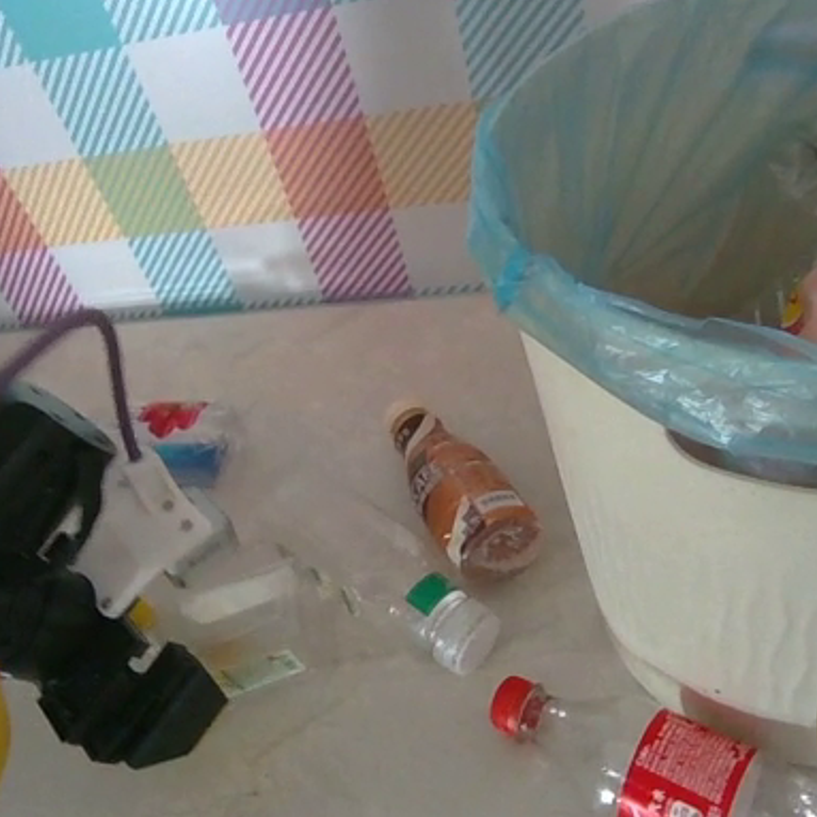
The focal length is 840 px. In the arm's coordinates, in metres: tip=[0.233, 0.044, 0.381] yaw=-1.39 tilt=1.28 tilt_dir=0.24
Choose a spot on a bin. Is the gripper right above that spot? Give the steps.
Bin: pixel (792, 508)
Going straight down, the gripper lands: below the picture
Offset right in the picture ≈ 0.091 m
Offset up in the picture ≈ 0.114 m
Picture right, in the arm's axes = (cos(yaw), sin(yaw)) = (cos(-1.39), sin(-1.39)) = (0.180, -0.984)
Picture up, in the arm's axes = (-sin(yaw), cos(yaw)) = (0.984, 0.180)
Move = offset right × picture right + offset up × picture up = 0.091 × (0.180, -0.984) + 0.114 × (0.984, 0.180) = (0.129, -0.069) m
Target = tip + move = (0.233, 0.044) + (0.129, -0.069) = (0.362, -0.025) m
Distance to move = √(0.129² + (-0.069)²) = 0.146 m
Lined up (within 0.02 m)? 0.146 ≥ 0.02, so no
